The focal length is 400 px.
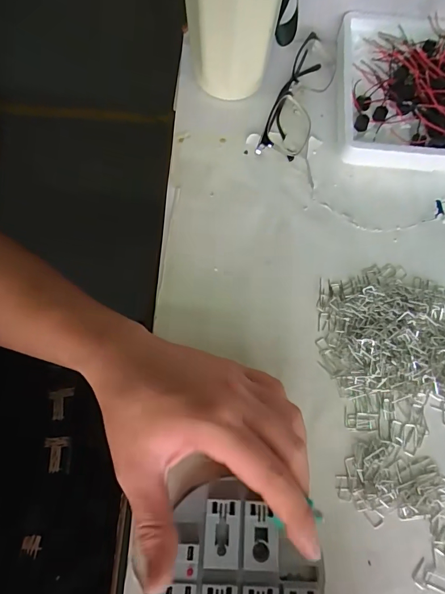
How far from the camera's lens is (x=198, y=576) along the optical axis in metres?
0.235

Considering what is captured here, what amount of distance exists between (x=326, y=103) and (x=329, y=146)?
0.167ft

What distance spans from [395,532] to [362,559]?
0.095 feet

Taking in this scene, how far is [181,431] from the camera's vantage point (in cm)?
22.2

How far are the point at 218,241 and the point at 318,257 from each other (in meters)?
0.084

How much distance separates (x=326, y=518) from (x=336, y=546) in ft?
0.054

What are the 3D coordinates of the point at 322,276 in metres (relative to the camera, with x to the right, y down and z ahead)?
(0.082, -0.017, 0.324)

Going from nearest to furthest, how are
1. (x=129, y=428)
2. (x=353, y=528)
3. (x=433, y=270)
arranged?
1. (x=129, y=428)
2. (x=353, y=528)
3. (x=433, y=270)

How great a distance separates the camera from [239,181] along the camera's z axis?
13.94 inches

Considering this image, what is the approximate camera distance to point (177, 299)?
1.036ft

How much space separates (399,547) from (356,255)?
0.213 meters

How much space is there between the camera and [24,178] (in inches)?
48.69

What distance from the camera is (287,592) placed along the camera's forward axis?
0.232 meters

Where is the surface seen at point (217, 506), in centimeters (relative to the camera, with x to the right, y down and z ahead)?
(-0.3, 13.0, 24.7)

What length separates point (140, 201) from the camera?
3.907 ft

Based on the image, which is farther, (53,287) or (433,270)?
(433,270)

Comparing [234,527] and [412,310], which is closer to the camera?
[234,527]

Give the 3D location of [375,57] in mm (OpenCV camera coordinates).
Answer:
(149, -233, 387)

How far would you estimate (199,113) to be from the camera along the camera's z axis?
37.0 cm

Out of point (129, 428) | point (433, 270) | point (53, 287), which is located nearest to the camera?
point (129, 428)

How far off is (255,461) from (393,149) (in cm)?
28.2

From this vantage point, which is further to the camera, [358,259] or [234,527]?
[358,259]

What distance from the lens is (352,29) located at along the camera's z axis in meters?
0.391
